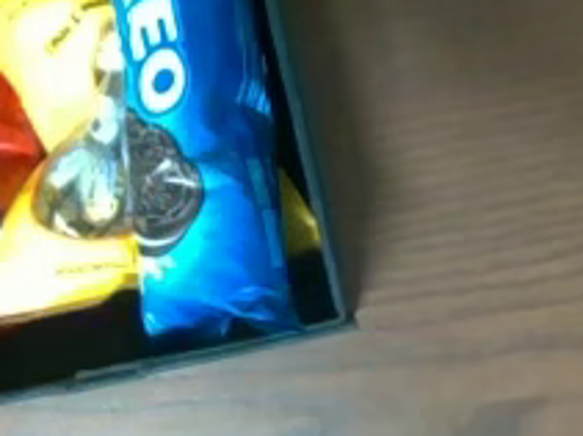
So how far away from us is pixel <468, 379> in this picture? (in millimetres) Estimated at 319 mm.
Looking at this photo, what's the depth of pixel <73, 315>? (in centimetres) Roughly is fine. Roughly 29 cm from the viewpoint.
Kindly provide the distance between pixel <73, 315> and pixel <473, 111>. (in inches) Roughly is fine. Around 6 in.
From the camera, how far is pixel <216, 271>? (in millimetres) I'd say 241 mm.
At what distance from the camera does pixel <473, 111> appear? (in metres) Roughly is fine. That's 0.33 m.
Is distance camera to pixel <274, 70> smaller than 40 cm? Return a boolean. true
